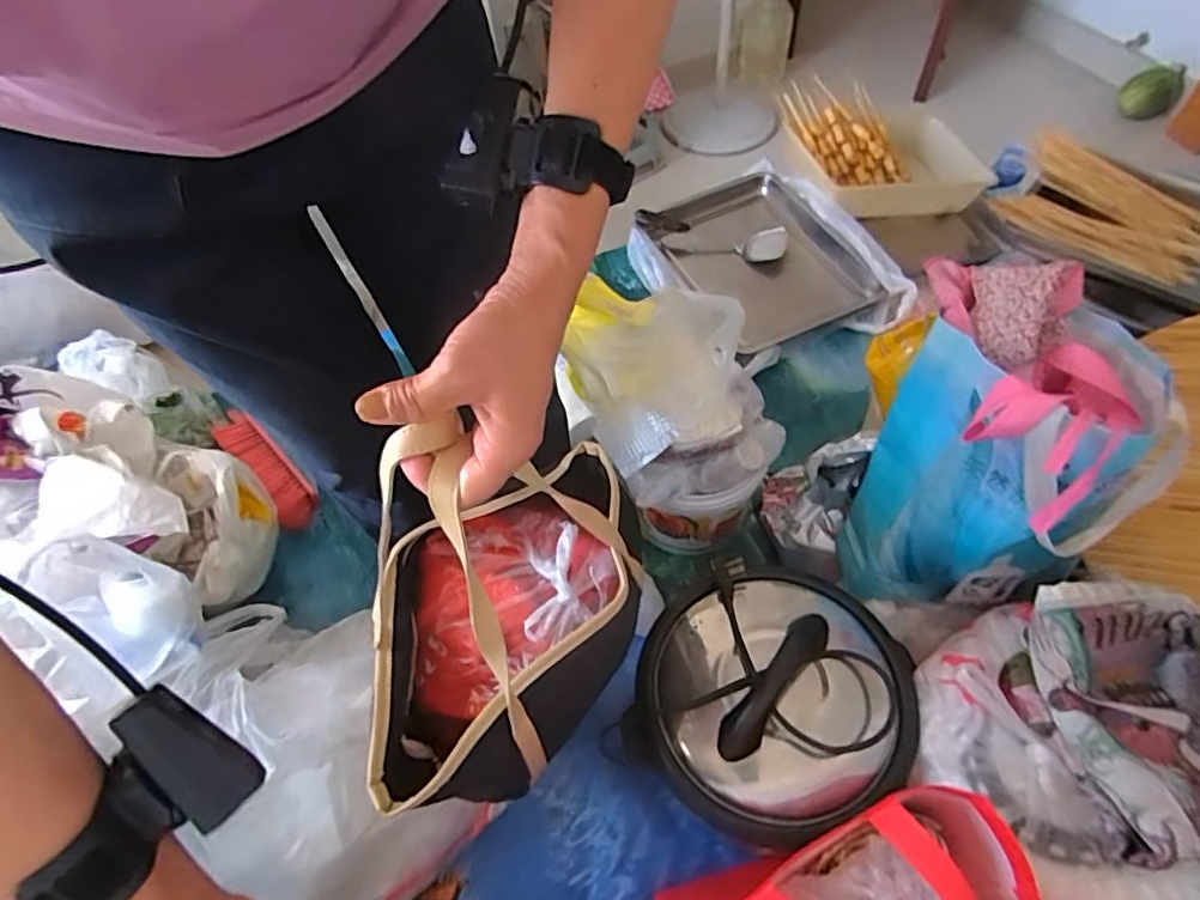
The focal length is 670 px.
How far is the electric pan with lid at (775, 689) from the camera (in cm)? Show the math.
Opposite edges: (631, 708), (918, 706)
True size ≈ 30.3 cm
Size in pixels = sqrt((918 - 631)^2 + (708 - 706)^2) = 287 px
Distance from the camera = focal length * true size / size in pixels = 670 * 30.3 / 287 = 70.7 cm
